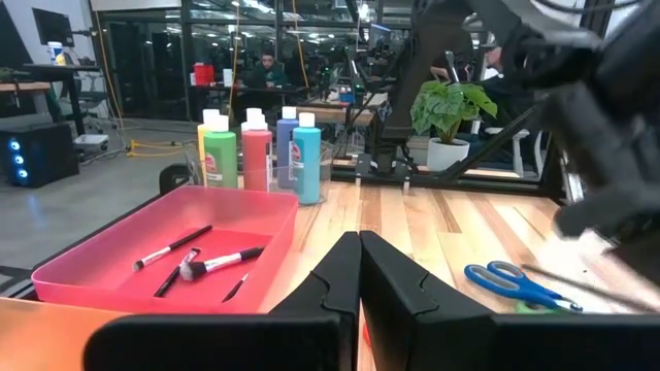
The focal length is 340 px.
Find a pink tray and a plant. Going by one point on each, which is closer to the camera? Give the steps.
Pink tray: pixel (88, 278), depth ≈ 35.5 cm
Plant: pixel (448, 104), depth ≈ 76.7 cm
Compare the depths: 35.5 < 76.7
Closer: pink tray
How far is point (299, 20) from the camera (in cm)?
430.9
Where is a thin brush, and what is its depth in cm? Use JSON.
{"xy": [193, 269], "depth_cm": 39.7}
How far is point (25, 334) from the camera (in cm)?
27.0
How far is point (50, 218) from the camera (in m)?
2.593
